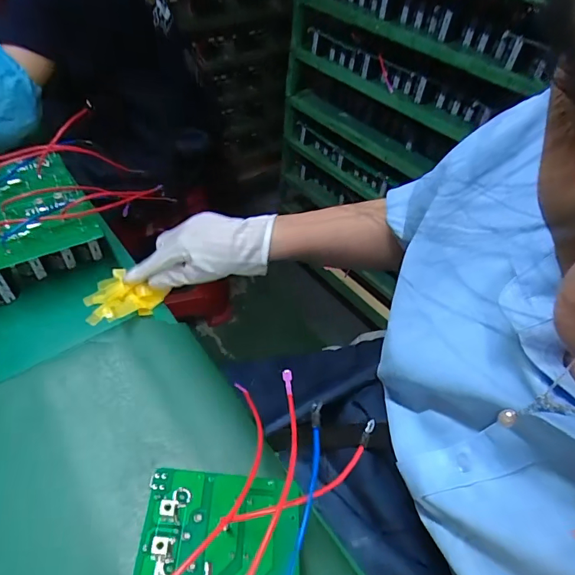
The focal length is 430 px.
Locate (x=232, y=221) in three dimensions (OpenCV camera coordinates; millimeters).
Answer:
(-63, -75, 490)

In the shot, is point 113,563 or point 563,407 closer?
point 563,407

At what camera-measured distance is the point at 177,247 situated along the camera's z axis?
0.466 metres

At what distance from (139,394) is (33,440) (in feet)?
0.332

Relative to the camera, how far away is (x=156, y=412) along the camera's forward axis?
42.0cm

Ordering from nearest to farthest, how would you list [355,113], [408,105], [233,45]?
[408,105] → [355,113] → [233,45]

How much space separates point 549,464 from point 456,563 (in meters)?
0.108

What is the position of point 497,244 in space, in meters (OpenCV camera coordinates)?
(0.142, -0.029, 0.300)

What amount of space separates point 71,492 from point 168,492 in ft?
0.370

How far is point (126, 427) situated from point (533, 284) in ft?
1.182

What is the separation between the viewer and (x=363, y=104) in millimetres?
1148

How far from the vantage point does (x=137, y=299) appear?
49.7cm

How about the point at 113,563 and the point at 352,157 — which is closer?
the point at 113,563

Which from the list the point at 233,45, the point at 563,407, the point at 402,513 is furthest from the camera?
the point at 233,45

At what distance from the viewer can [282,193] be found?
4.592 feet

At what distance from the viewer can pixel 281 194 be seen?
4.595 ft

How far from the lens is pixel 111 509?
355 mm

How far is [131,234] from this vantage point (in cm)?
106.6

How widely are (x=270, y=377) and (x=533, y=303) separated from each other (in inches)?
16.55

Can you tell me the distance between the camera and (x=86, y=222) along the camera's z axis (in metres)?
0.531

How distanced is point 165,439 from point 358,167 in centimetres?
96.1

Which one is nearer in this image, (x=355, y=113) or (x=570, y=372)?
(x=570, y=372)

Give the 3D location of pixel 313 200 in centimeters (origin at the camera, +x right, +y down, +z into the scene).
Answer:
(8.1, -28.1, 141.8)
